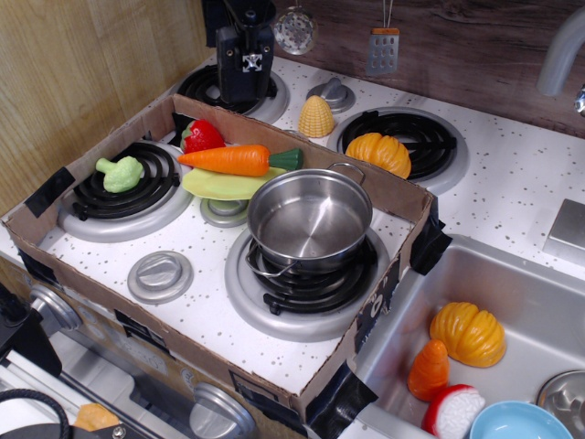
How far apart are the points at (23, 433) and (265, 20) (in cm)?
23.6
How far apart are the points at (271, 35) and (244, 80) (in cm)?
3.5
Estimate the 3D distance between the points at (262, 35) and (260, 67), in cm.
2.0
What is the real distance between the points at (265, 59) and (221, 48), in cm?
2.5
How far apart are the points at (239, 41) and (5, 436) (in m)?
0.228
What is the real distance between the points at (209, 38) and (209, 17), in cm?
1.6
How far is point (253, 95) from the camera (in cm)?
33.3
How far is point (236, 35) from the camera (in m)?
0.292
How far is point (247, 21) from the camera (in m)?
0.277
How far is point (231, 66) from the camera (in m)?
0.300
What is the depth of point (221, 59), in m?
0.299
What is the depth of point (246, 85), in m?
0.325
